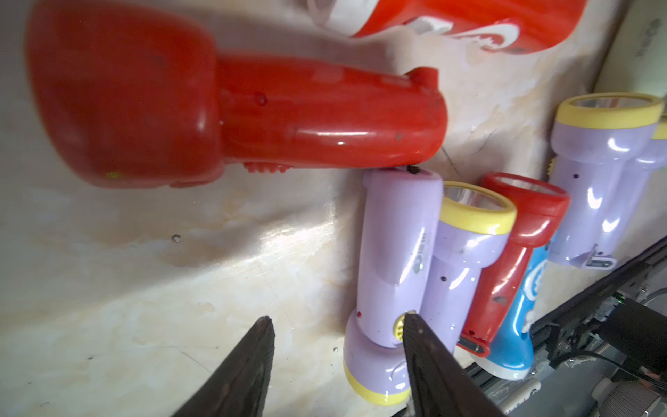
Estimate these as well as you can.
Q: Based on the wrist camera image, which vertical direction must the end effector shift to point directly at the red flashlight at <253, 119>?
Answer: In the picture, up.
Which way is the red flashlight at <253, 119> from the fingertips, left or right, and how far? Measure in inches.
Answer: 0.9 inches left to line up with the red flashlight at <253, 119>.
